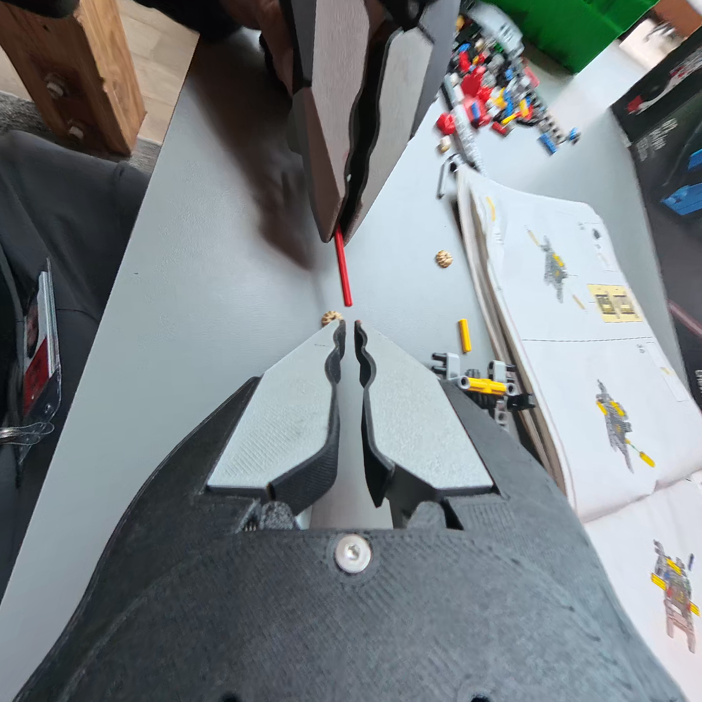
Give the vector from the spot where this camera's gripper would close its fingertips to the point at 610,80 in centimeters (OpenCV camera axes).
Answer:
(40.7, -41.0, 30.9)

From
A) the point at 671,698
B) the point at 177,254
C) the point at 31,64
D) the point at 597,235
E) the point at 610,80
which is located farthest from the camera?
the point at 31,64

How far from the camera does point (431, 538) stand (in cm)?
5.2

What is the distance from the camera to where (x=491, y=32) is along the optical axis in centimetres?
31.4

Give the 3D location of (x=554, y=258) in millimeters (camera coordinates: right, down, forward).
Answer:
(184, -84, 266)

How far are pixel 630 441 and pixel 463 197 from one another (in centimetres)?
22.5

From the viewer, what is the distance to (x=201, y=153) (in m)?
0.173

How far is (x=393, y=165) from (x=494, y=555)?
0.564ft

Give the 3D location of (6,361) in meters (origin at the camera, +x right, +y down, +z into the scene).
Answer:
(-0.222, 0.006, 0.190)

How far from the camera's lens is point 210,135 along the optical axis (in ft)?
0.587

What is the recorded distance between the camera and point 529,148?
1.030 feet

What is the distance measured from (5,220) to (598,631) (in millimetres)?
370

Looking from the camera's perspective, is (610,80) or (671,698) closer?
(671,698)

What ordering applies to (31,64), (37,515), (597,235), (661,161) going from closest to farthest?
(37,515) → (597,235) → (661,161) → (31,64)

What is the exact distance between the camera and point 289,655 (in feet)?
0.130

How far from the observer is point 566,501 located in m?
0.062

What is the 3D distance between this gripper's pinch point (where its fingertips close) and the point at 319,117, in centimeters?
9.3

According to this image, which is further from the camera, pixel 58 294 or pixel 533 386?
pixel 58 294

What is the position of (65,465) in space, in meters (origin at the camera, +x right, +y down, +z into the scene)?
(-0.110, 0.044, 0.113)

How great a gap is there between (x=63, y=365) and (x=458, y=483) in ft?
0.889

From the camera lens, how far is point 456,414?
83 millimetres

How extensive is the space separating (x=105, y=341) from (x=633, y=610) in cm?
33.5

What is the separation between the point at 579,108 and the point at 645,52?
0.412m

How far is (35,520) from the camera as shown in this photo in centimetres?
10.6

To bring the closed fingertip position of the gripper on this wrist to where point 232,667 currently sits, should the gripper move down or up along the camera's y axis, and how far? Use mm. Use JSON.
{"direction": "down", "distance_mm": 55}

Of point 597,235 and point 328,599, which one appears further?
point 597,235

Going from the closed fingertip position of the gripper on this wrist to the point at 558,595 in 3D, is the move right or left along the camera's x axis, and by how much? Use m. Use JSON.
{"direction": "right", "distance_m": 0.032}
